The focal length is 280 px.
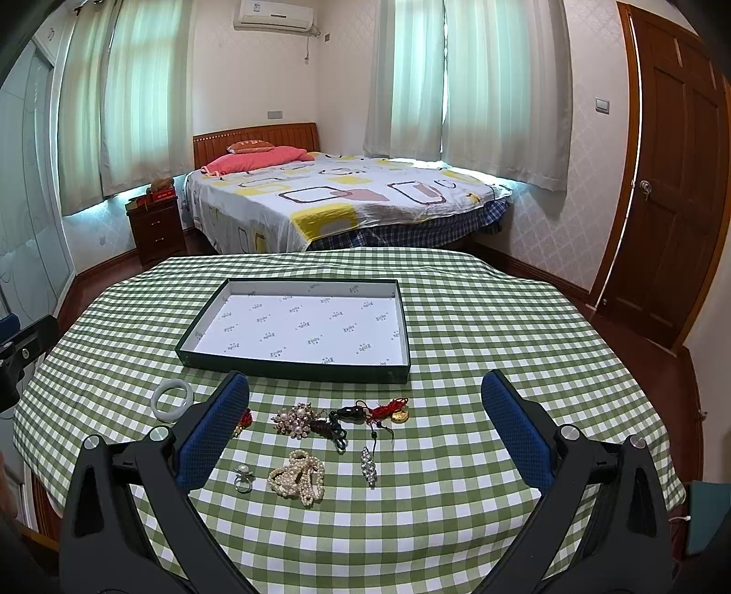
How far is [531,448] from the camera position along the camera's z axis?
66 mm

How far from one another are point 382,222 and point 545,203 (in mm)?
1177

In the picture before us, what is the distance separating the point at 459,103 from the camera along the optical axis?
4.806ft

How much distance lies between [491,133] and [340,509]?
6.050ft

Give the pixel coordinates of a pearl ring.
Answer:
(242, 478)

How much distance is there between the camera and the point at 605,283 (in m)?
1.253

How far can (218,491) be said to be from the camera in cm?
20.6

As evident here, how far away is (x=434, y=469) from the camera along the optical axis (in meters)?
0.244

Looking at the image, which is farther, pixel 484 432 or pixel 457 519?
pixel 484 432

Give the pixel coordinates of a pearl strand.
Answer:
[298,477]

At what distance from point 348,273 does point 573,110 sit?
163.9cm

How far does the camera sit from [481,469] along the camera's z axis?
23.8cm

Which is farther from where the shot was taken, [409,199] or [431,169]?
[431,169]

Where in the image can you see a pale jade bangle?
(172, 401)

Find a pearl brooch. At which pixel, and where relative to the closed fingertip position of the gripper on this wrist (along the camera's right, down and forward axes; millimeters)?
(296,420), offset (-78, 102, 155)

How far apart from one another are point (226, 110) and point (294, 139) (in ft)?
2.676

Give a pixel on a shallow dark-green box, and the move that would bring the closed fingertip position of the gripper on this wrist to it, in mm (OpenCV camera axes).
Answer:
(292, 368), offset (-91, 54, 203)

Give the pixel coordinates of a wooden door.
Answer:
(672, 182)

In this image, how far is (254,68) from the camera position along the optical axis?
1.964m

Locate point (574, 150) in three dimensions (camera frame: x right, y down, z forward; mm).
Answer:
(1194, -830, 1122)

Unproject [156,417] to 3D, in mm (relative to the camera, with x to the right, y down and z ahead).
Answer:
(-274, 161, 266)

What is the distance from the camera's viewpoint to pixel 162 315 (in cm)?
45.1

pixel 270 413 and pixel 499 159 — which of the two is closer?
pixel 270 413
